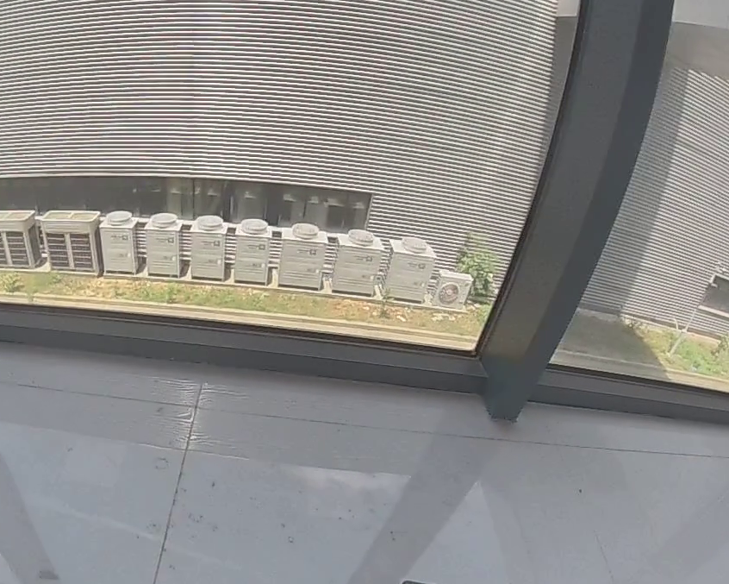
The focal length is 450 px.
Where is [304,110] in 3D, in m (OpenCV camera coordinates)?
(-0.093, -0.329, 0.813)

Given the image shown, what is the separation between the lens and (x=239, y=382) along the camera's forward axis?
90.6 cm

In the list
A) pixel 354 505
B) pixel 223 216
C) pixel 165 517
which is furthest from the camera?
pixel 223 216

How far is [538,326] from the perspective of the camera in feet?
2.994

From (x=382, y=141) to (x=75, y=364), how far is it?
2.565 ft

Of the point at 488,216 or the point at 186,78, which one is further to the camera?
the point at 488,216

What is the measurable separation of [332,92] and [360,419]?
61.8 cm

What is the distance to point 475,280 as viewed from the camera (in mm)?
1033

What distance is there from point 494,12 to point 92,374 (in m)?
1.045

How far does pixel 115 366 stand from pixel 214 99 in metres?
0.585

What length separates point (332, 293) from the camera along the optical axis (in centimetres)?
99.8

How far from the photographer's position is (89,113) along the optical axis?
72.9 cm

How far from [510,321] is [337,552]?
60.3 cm

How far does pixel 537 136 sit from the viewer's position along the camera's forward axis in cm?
89.9

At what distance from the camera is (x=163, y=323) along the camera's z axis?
36.95 inches

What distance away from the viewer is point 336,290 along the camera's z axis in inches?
39.22

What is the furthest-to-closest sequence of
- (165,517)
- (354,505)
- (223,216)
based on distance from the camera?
(223,216) > (354,505) > (165,517)

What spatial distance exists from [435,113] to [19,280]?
968 mm

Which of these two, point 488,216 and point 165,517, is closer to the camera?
point 165,517

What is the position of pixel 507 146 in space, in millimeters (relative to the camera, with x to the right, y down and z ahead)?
(285, -278, 902)

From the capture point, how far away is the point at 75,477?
58.9cm

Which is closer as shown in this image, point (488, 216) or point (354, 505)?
point (354, 505)

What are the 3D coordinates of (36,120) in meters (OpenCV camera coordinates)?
(-0.603, -0.372, 0.707)
